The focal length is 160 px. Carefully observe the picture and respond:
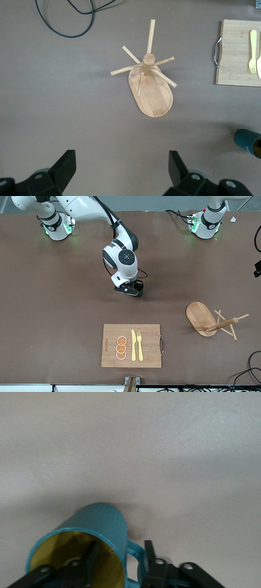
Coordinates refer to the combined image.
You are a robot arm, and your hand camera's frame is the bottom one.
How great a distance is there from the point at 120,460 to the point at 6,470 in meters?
0.15

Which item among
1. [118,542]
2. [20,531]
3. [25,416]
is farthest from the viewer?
[20,531]

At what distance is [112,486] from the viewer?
20.4cm

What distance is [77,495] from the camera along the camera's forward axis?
0.21 m

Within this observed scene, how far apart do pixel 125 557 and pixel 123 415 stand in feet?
0.52

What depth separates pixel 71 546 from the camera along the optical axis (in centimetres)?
18.4

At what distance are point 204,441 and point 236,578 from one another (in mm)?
199

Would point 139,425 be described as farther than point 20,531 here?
No

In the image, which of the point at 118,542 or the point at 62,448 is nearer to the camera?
the point at 118,542

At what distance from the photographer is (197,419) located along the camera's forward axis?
0.19 meters

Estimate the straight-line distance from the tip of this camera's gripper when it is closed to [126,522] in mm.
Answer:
48

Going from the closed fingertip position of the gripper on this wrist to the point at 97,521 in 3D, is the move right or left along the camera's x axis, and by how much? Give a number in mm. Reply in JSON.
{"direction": "left", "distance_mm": 21}

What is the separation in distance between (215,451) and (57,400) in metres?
0.20

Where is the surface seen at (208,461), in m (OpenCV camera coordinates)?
(0.098, -0.037, 0.200)

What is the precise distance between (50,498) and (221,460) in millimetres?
228

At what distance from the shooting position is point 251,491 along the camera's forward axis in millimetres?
205

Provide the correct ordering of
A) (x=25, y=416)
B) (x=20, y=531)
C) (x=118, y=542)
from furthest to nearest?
(x=20, y=531) > (x=25, y=416) > (x=118, y=542)

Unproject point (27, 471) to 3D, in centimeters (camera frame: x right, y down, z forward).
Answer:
(-13.5, -2.5, 20.3)

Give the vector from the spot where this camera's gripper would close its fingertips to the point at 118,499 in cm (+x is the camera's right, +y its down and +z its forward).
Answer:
(-0.6, -4.8, 4.3)

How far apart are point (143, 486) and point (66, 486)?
100 millimetres

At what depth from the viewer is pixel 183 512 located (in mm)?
212

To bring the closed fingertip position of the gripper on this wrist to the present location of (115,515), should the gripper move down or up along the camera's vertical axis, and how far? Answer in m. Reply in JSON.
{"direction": "up", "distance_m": 0.031}

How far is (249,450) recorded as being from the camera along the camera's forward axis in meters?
0.20

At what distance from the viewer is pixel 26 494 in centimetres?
20.8

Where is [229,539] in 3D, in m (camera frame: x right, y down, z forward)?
(0.136, 0.068, 0.217)

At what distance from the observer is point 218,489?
0.675ft
